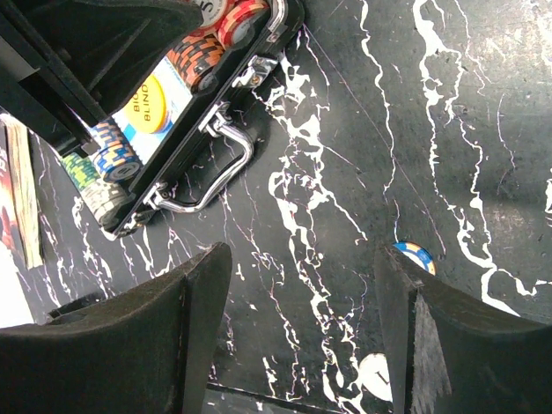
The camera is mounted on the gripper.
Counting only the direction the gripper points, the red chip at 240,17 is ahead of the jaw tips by 15 centimetres.
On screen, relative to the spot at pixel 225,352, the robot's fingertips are higher.
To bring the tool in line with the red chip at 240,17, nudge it left.
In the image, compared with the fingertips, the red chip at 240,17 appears higher.
